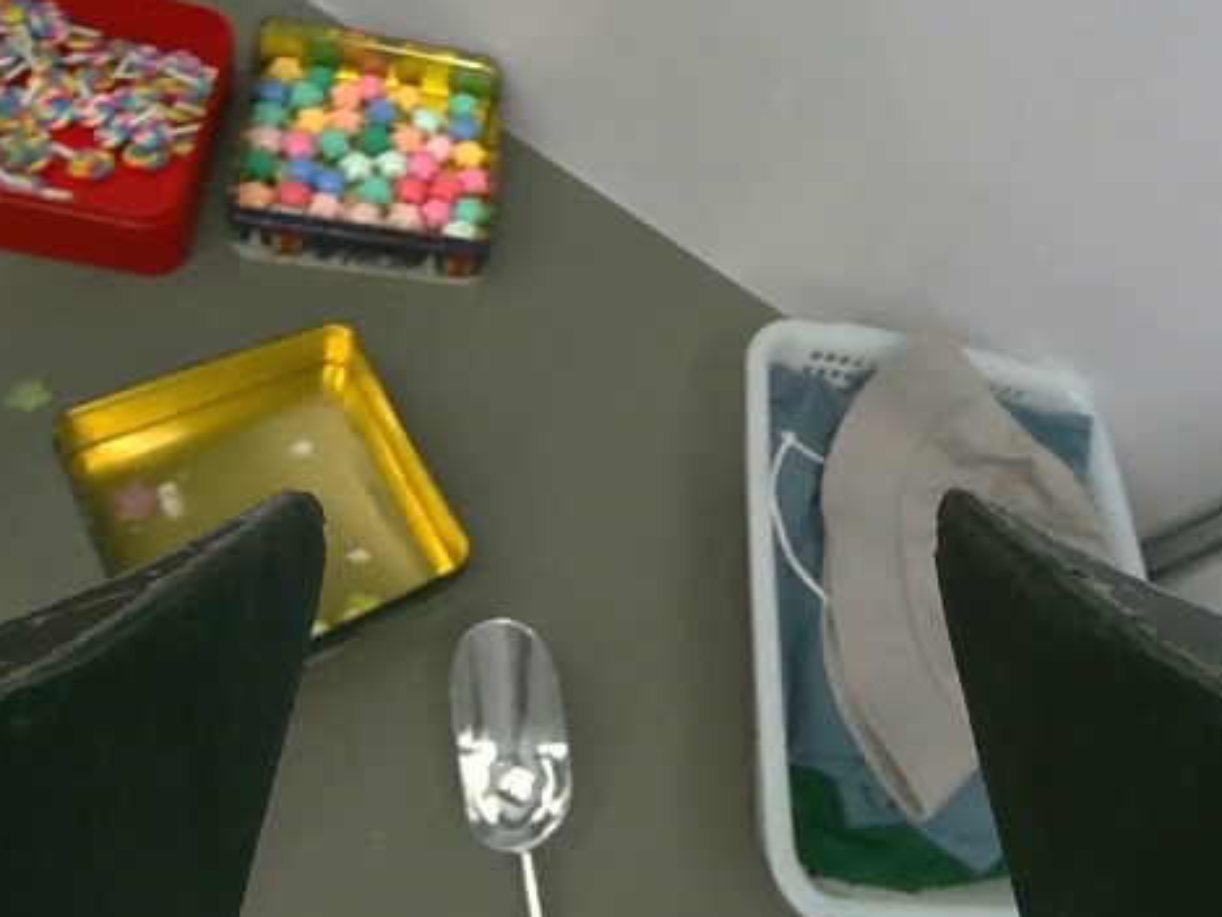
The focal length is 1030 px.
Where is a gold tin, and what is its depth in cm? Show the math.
Pixel: (173, 454)
Endpoints: (103, 559), (410, 442)
Span in pixels = √((410 − 103)² + (559 − 442)²) = 329 px
Real span ≈ 17.3 cm
Depth = focal length × real span / span in pixels = 1030 × 17.3 / 329 = 54.2 cm
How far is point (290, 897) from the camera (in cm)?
50.8
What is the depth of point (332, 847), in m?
0.523
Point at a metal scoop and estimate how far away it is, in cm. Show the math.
Pixel: (504, 683)
Endpoints: (464, 808), (570, 793)
Span in pixels = √((570 − 464)² + (808 − 793)²) = 107 px
Real span ≈ 5.6 cm
Depth = focal length × real span / span in pixels = 1030 × 5.6 / 107 = 53.9 cm
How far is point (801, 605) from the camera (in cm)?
59.2
